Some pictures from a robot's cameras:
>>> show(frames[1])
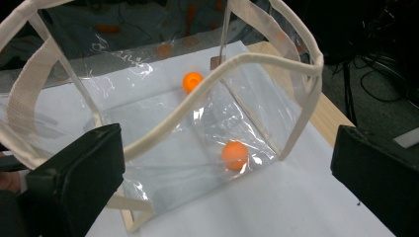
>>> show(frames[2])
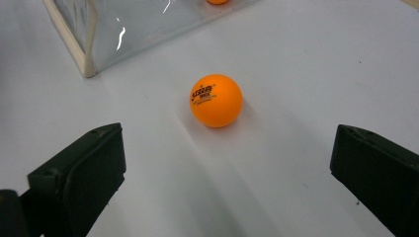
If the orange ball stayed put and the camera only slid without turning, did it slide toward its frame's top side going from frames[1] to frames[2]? No.
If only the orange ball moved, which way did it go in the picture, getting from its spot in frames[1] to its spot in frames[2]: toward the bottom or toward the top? Toward the top.
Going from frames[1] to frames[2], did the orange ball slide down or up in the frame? Up.
